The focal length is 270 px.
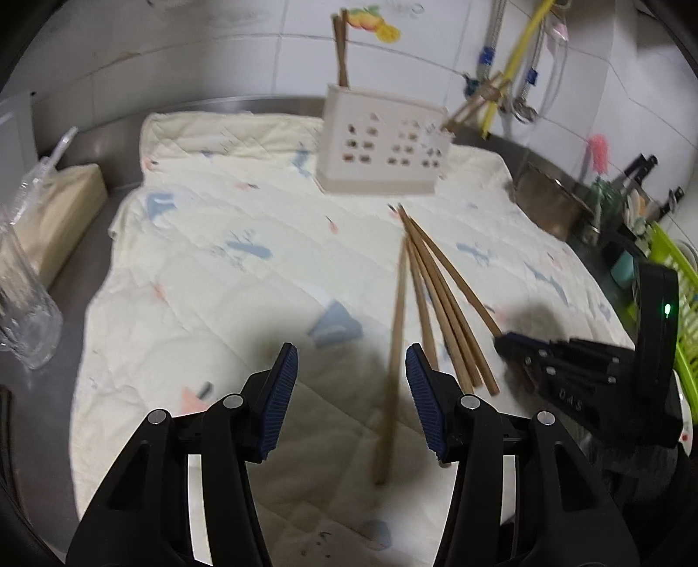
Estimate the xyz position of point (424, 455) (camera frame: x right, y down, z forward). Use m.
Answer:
(0.045, 0.107, 0.136)

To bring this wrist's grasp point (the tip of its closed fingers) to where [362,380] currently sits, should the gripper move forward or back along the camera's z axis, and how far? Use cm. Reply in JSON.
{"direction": "forward", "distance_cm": 4.0}

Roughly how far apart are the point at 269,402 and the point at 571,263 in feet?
1.657

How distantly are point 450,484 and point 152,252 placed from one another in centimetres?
31.1

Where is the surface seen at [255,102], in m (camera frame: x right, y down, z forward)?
(-0.145, -0.271, 0.321)

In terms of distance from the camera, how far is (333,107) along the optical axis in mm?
267

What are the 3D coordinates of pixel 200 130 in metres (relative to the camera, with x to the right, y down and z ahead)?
(-0.219, -0.220, 0.299)

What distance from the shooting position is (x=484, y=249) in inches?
12.50

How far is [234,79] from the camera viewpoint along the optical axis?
29.9cm

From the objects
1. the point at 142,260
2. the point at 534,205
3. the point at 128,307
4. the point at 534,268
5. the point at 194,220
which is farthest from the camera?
the point at 534,205

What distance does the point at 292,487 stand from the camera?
0.368 ft

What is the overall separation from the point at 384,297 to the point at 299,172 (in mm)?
252

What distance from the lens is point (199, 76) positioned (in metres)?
0.272

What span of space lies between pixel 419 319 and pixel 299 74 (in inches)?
15.97

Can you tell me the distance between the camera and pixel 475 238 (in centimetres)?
33.2

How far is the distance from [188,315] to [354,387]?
13.3 centimetres

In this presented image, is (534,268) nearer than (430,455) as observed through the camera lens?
No

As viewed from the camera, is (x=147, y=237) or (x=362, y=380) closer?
(x=362, y=380)

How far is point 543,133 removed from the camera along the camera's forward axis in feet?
1.638

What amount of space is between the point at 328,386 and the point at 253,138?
360 millimetres

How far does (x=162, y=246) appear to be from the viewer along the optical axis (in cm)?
21.8

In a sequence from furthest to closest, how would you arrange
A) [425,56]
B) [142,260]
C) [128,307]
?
[425,56] > [142,260] > [128,307]

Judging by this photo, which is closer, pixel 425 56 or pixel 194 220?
pixel 194 220

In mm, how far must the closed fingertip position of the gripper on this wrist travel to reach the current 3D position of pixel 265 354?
72

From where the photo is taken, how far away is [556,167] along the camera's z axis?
49.0cm

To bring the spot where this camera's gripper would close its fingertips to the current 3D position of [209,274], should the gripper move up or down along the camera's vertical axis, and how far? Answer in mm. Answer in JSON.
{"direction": "up", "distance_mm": 41}

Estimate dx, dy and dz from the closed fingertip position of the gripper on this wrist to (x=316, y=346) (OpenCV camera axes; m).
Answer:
(-0.024, 0.010, 0.053)
